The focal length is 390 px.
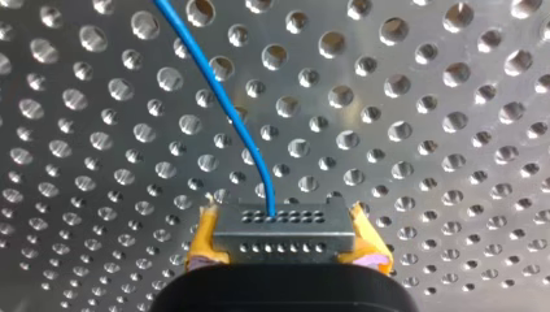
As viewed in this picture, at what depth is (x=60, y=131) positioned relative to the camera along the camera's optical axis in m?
0.163

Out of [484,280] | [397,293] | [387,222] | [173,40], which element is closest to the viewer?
[397,293]

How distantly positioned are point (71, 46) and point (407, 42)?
117 mm

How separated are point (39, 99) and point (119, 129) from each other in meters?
0.031

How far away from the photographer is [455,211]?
179 millimetres

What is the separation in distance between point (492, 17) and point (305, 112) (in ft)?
0.224

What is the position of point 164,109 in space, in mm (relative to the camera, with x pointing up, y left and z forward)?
(22, 44, 154)

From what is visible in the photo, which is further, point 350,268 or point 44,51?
point 44,51

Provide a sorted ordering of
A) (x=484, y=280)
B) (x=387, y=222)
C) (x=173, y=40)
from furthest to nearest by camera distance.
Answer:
1. (x=484, y=280)
2. (x=387, y=222)
3. (x=173, y=40)

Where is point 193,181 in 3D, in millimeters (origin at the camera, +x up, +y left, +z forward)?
(-7, 38, 180)

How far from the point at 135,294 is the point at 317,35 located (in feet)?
0.618

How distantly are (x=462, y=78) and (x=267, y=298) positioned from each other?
108 millimetres

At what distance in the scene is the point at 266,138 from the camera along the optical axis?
15.9 centimetres

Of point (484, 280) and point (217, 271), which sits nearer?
point (217, 271)

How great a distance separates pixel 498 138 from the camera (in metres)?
0.153

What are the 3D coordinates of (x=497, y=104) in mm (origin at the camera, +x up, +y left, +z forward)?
(23, -81, 144)

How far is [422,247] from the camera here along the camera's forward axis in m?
0.196

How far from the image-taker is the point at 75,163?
0.173 m

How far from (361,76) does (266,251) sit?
71 millimetres

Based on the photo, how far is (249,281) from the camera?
0.080m

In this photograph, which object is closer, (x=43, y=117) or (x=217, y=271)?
(x=217, y=271)

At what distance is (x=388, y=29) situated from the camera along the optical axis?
129 mm

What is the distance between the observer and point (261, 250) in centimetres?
11.5
